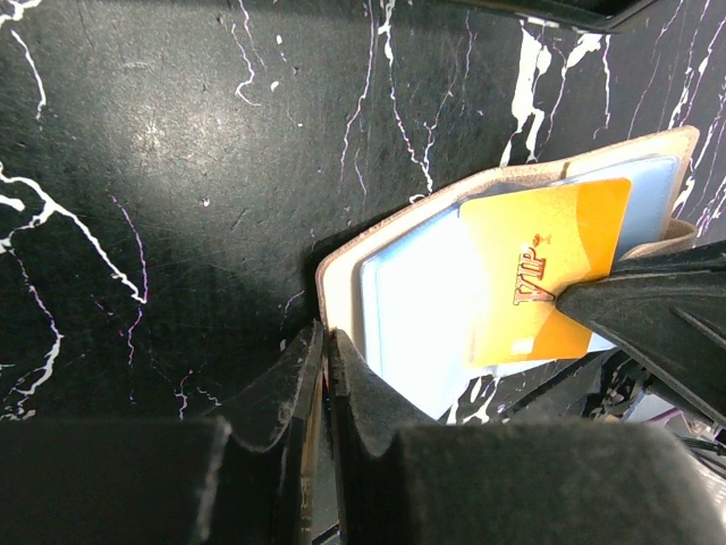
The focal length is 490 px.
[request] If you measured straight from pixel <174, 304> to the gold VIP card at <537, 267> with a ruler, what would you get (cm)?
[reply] 12.9
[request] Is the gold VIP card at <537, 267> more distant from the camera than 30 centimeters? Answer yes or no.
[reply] No.
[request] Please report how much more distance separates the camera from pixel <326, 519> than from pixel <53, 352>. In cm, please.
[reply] 10.9
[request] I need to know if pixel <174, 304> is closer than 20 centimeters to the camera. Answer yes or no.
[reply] Yes.
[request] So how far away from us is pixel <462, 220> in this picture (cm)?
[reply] 16.3
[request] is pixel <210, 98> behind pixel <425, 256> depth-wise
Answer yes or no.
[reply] No.
